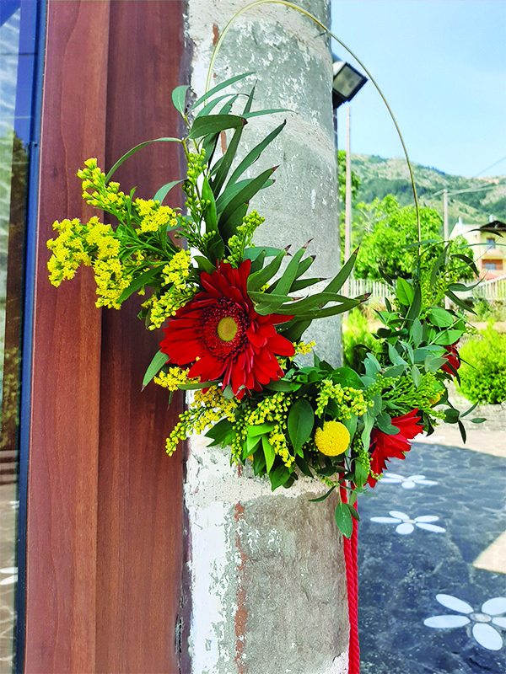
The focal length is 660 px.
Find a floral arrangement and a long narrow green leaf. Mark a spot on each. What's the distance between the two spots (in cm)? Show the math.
Floral arrangement: at (263, 319), depth ≈ 52.4 cm
Long narrow green leaf: at (230, 151), depth ≈ 53.4 cm
Difference across the image ≈ 13.9 cm
Depth difference = 53.4 - 52.4 = 1.0 cm
Distance = sqrt(difference across the image^2 + depth difference^2) = sqrt(13.9^2 + 1.0^2) = 13.9 cm
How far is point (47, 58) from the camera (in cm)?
59.9
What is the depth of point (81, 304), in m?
0.592
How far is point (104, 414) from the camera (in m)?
0.606
